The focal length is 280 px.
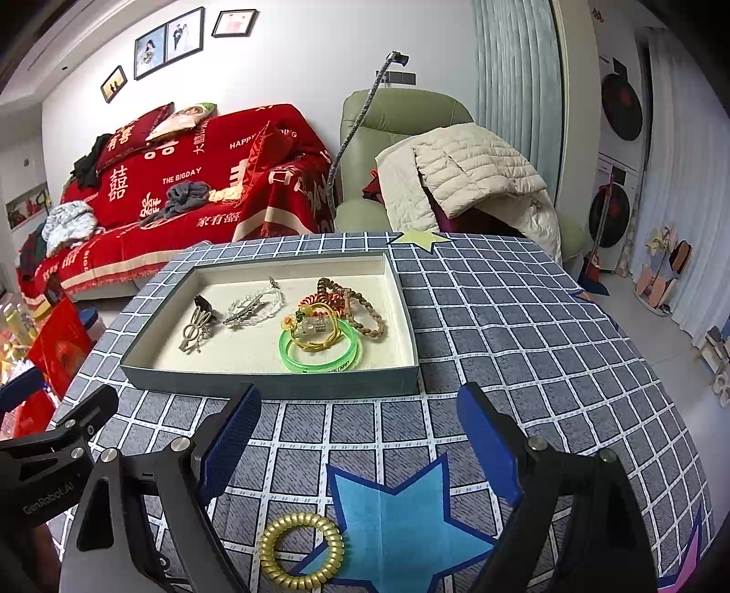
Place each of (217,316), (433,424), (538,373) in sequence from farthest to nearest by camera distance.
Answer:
(217,316) → (538,373) → (433,424)

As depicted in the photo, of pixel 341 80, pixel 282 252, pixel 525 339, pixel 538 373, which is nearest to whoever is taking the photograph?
pixel 538 373

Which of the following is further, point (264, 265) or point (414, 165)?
point (414, 165)

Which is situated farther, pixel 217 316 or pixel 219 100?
pixel 219 100

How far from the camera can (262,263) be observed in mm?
376

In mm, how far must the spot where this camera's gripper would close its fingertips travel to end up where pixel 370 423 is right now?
93

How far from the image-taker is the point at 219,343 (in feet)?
0.918

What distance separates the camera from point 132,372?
0.209 m

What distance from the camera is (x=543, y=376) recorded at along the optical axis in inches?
9.06

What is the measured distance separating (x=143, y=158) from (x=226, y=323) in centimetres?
195.5

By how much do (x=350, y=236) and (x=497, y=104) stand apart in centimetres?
146.4

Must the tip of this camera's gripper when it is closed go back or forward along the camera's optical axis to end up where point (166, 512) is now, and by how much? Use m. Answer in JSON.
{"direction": "back", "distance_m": 0.088}

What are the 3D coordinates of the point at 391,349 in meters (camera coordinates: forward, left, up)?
(0.273, -0.034, -0.037)

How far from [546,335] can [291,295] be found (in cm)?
32.0

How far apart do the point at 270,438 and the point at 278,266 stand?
0.249 m

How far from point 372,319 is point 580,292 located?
0.355 m

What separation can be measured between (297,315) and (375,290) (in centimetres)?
12.5

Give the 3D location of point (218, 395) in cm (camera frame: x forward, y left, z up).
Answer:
(22.4, 12.5, -7.6)

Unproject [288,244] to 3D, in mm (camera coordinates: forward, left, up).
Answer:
(493, 126, 124)

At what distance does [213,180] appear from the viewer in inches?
53.65

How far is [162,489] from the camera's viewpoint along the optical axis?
0.155ft

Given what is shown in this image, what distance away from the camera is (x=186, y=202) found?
1178 mm

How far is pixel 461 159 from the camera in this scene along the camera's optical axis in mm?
638

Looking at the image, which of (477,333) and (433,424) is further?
(477,333)

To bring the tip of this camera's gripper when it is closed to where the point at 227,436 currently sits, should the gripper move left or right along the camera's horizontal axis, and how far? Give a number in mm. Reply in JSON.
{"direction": "left", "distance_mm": 43}

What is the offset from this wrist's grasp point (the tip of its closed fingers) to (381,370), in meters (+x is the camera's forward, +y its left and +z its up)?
(0.077, -0.017, -0.007)

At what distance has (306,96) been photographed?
138.3cm
